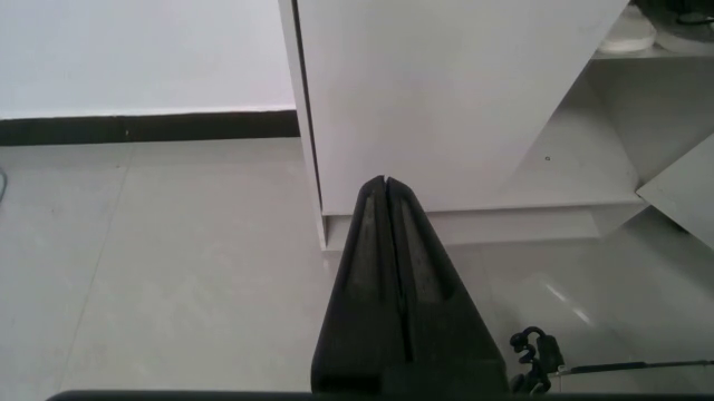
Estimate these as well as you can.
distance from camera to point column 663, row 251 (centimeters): 63
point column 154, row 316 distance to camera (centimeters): 56
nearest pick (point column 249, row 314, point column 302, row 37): point column 302, row 37
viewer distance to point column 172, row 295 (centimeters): 57
